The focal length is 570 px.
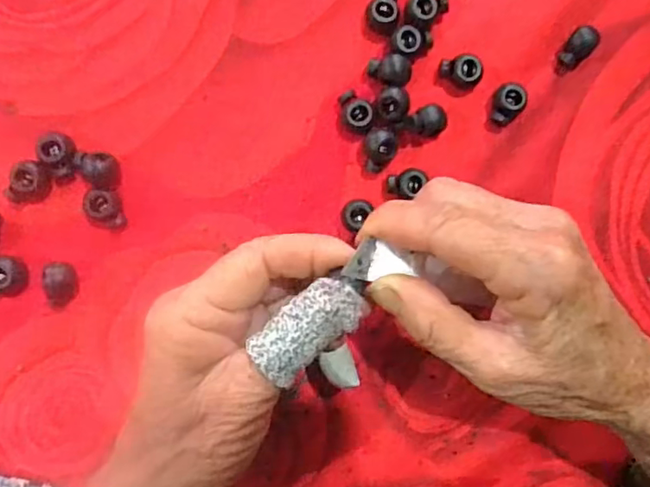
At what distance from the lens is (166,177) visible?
0.266 m

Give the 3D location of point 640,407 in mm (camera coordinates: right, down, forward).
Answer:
(114, 60, 201)

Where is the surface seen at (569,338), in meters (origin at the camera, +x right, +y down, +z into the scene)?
(0.083, 0.032, 0.190)

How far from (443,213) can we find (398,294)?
0.035 m

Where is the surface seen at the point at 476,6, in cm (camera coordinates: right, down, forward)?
(7.1, -11.2, 26.6)

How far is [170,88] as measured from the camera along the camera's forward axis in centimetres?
26.4

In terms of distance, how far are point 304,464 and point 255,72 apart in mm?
183

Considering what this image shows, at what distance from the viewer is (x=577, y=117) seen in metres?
0.268

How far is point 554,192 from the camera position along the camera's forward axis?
0.890 ft

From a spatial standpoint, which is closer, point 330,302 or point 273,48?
point 330,302

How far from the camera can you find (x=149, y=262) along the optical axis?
26.7 centimetres

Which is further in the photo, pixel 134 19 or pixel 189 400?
pixel 134 19

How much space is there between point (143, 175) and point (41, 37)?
74mm

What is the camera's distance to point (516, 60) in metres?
0.265

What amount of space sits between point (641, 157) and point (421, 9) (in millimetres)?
128

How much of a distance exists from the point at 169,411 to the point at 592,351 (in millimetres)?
148

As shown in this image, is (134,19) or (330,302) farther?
(134,19)

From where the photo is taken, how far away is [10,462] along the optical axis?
0.263 metres

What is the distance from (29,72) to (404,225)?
0.593ft

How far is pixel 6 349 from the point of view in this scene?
264mm

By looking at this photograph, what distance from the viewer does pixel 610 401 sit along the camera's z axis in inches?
7.79
